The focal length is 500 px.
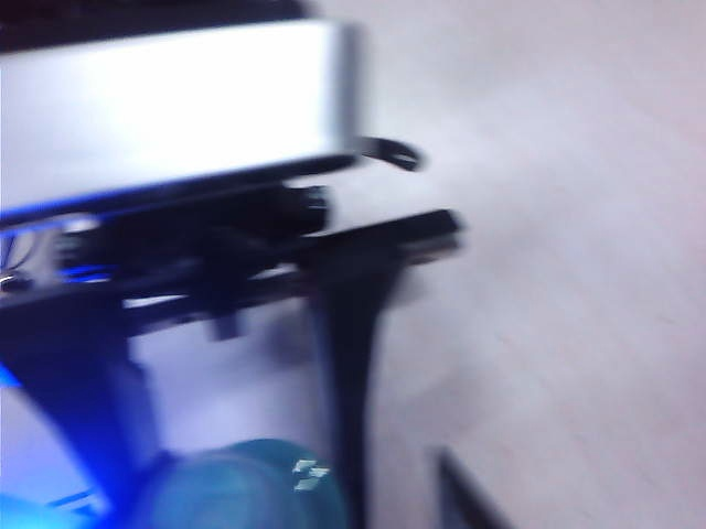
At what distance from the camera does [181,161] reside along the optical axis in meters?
0.079

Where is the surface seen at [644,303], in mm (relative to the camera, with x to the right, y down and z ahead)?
(112, 16, 198)

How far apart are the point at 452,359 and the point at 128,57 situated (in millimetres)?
162

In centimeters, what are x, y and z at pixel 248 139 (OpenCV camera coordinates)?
(-1.8, -2.0, 8.0)

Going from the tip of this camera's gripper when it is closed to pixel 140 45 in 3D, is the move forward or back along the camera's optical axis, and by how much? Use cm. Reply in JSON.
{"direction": "back", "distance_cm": 2.2}

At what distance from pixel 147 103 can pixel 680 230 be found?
0.213 meters

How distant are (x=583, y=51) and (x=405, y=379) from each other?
202 mm

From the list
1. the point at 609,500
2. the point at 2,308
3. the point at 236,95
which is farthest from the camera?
the point at 609,500

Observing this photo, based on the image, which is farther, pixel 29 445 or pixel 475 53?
pixel 475 53

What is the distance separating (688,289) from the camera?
0.197m

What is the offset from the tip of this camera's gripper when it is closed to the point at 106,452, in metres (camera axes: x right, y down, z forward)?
(-0.059, 0.014, 0.040)

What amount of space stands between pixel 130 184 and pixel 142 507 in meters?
0.050

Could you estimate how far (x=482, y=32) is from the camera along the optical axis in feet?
0.965

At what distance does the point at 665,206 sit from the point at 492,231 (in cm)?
7.3

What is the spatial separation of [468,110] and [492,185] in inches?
2.03

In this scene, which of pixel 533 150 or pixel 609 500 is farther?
pixel 533 150

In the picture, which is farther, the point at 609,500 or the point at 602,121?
the point at 602,121

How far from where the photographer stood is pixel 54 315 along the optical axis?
13.0cm

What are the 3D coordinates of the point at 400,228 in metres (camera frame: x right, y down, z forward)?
(0.013, -0.011, 0.158)

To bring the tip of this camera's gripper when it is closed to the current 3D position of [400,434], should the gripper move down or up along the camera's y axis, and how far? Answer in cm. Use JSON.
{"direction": "down", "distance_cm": 2.8}

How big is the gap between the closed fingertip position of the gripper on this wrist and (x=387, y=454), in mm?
102

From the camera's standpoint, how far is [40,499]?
20.6 cm

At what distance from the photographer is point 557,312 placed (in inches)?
7.98

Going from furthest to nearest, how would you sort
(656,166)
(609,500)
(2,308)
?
(656,166), (609,500), (2,308)

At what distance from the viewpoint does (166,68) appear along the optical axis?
75mm

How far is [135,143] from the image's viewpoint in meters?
0.077

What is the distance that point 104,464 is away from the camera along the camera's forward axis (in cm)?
13.6
